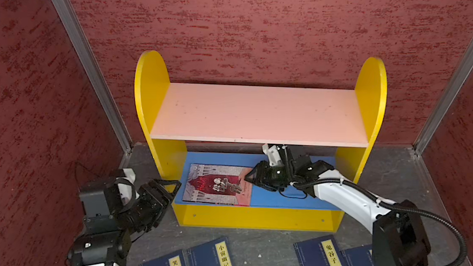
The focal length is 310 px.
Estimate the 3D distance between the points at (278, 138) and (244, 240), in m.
0.422
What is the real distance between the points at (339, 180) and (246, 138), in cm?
22.3
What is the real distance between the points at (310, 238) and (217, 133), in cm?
48.8
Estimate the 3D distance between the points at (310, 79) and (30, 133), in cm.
81.1
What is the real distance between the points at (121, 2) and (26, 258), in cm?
71.2
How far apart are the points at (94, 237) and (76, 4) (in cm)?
71.9
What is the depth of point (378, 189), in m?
1.128
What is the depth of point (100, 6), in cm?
85.9
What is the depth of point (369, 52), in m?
0.962
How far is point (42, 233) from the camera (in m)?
0.791
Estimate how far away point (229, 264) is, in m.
0.909
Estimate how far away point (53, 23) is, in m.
0.836
